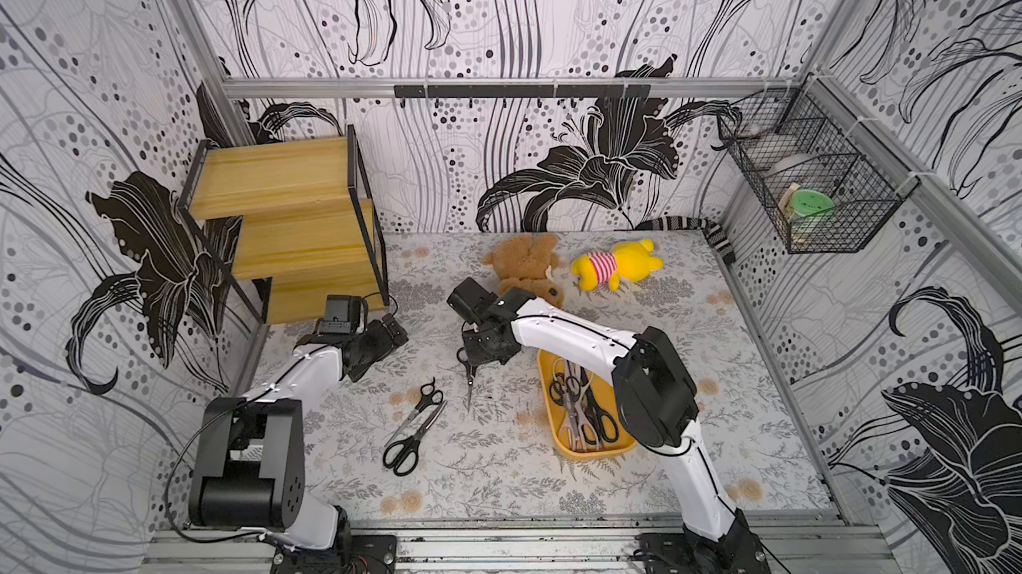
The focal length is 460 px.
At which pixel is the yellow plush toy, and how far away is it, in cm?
(611, 272), 108.4 cm
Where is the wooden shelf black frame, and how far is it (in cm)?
(309, 246), 103.1 cm
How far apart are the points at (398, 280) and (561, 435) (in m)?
0.540
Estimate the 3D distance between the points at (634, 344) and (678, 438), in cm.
13.1
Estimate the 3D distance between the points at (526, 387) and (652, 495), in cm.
30.0
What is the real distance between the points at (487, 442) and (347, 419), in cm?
28.4
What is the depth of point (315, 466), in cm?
85.7
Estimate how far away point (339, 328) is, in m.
0.742
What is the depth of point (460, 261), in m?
1.178
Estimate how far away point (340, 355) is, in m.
0.659
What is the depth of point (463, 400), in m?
0.939
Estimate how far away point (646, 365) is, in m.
0.612
